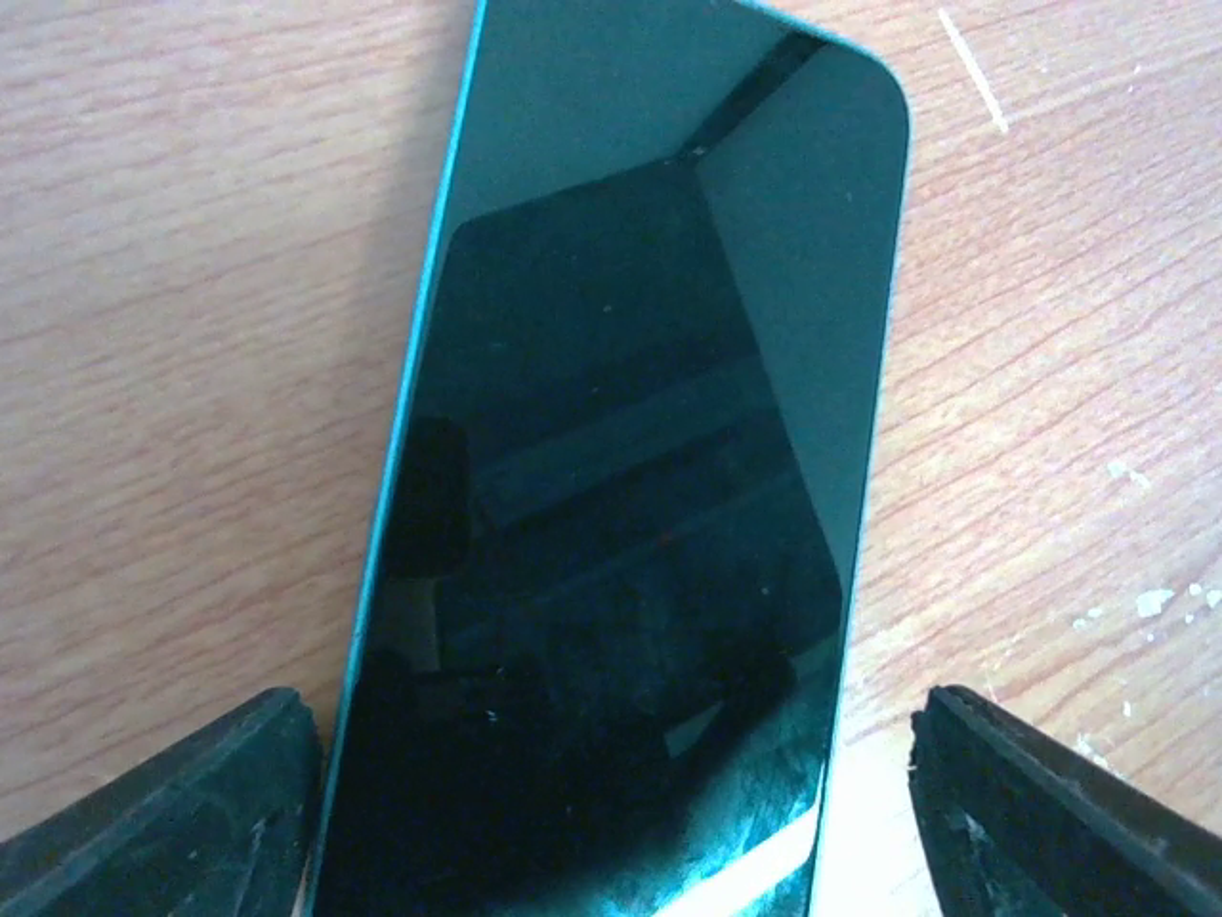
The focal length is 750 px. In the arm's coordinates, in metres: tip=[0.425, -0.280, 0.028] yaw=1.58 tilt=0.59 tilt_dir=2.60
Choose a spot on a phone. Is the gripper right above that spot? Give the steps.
Phone: pixel (587, 711)
Where the gripper would land: (603, 723)
Offset right in the image ≈ -0.002 m
Offset up in the image ≈ 0.002 m
Image right, in the arm's axes = (cos(yaw), sin(yaw)) = (cos(1.58), sin(1.58)) = (-0.009, 1.000)
Image up, in the arm's axes = (-sin(yaw), cos(yaw)) = (-1.000, -0.009)
Move = offset right × image right + offset up × image up = -0.002 × (-0.009, 1.000) + 0.002 × (-1.000, -0.009) = (-0.002, -0.002) m
Goal = tip + move = (0.425, -0.280) + (-0.002, -0.002) = (0.423, -0.282) m
Length of the move = √((-0.002)² + (-0.002)²) = 0.003 m
Lined up (within 0.02 m)? 0.003 < 0.02, so yes
